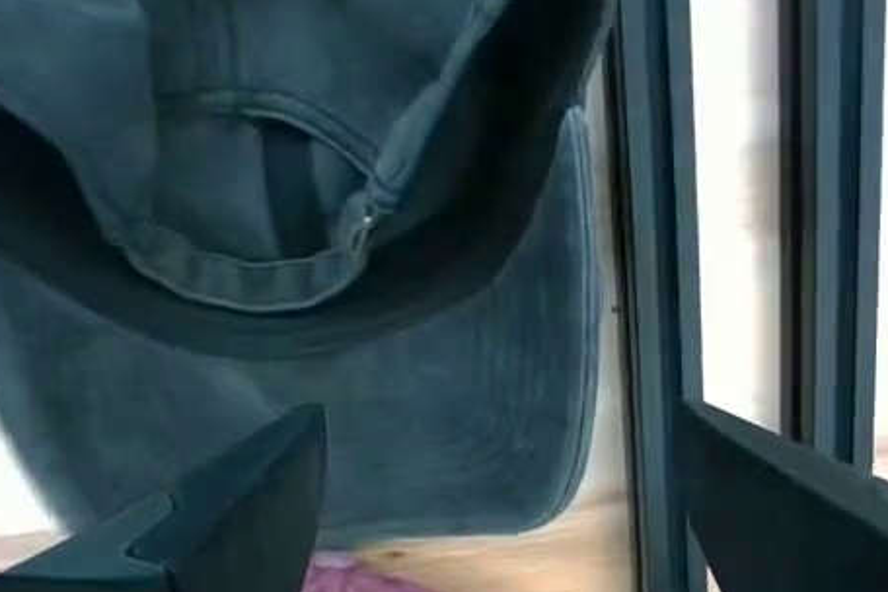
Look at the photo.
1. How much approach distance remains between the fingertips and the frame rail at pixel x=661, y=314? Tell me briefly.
Approximately 0.089m.
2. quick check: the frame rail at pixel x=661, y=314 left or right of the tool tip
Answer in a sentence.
That's right.
